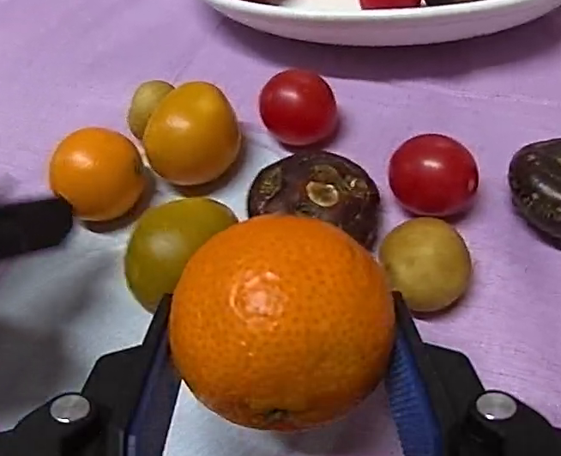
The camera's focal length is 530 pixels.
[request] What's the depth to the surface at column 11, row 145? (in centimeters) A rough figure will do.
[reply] about 26 cm
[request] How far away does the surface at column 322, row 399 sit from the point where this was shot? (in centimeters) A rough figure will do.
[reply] about 9 cm
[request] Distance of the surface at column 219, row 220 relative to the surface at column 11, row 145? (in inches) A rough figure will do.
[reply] about 6 in
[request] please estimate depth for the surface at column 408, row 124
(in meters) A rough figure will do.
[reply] about 0.20 m
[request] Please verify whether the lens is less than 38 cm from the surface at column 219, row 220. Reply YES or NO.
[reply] YES
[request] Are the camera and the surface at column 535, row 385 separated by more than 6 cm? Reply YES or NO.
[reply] YES
